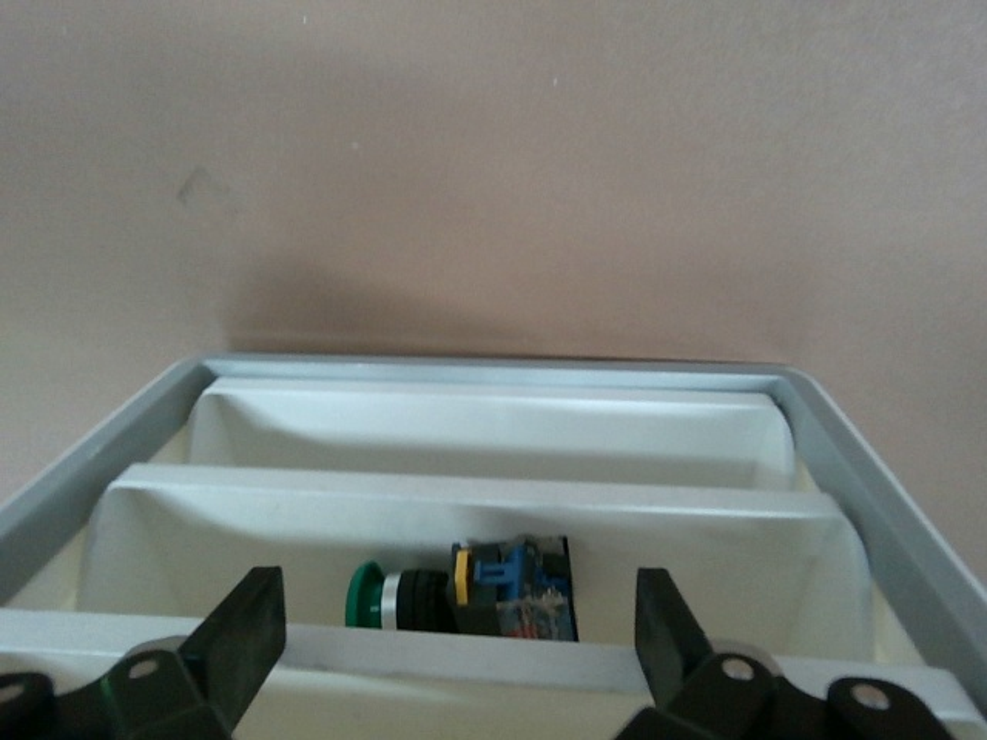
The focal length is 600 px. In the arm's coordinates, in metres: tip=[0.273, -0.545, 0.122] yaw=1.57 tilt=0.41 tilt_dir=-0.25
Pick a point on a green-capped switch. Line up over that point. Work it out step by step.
Green-capped switch: pixel (461, 595)
Spot straight below the gripper: (460, 602)
Error right in the picture ≈ -0.004 m
Error up in the picture ≈ -0.020 m
Picture right, in the arm's axes = (cos(yaw), sin(yaw)) = (cos(1.57), sin(1.57)) = (0.001, 1.000)
Picture up, in the arm's axes = (-sin(yaw), cos(yaw)) = (-1.000, 0.001)
Move = error right × picture right + error up × picture up = -0.004 × (0.001, 1.000) + (-0.020) × (-1.000, 0.001) = (0.020, -0.004) m
New position = tip + move = (0.273, -0.545) + (0.020, -0.004) = (0.293, -0.549) m
Distance to move = √(0.020² + (-0.004)²) = 0.02040 m
Already lined up (within 0.02 m)? 0.02040 ≥ 0.02, so no
